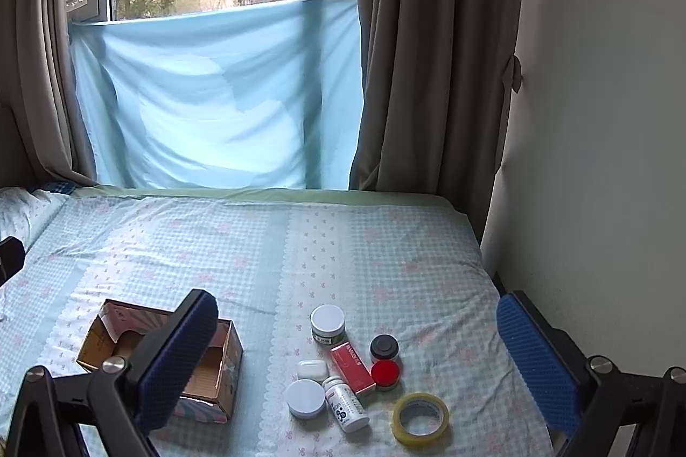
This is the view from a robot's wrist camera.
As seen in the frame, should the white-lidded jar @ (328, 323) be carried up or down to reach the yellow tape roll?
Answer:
Down
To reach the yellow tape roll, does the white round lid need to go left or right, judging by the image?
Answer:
Right
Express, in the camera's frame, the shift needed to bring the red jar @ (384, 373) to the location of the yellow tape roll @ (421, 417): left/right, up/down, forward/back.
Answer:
Right by 6.4 cm, down by 7.2 cm, back by 5.2 cm
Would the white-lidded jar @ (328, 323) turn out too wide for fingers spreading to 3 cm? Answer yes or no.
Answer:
Yes
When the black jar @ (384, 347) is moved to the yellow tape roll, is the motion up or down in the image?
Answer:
Down
